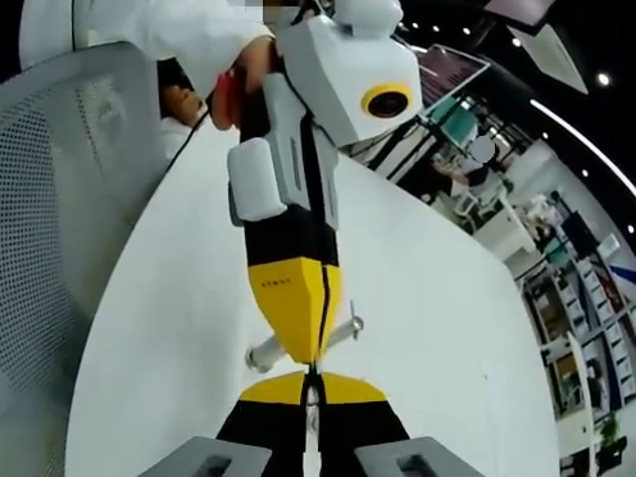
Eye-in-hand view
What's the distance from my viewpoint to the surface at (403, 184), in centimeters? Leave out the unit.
232.4
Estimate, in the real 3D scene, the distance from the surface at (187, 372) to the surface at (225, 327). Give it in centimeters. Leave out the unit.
5.4
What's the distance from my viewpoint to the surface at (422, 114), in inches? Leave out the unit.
23.2
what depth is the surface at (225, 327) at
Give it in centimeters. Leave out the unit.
22.1
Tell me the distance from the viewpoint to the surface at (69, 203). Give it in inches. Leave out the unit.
6.3
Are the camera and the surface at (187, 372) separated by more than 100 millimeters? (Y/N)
Y
